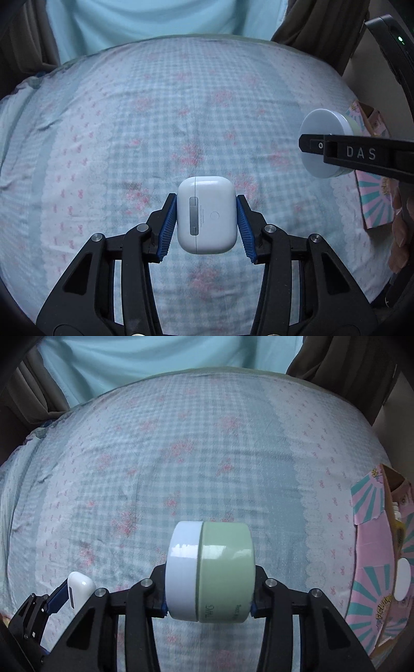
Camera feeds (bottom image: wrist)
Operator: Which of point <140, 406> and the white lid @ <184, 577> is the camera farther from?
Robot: point <140, 406>
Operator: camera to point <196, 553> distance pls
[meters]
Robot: 0.07 m
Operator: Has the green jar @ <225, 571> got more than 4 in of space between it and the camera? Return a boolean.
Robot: false
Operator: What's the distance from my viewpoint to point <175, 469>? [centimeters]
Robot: 25 cm
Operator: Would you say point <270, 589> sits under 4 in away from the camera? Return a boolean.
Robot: true
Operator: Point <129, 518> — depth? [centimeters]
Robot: 23 cm
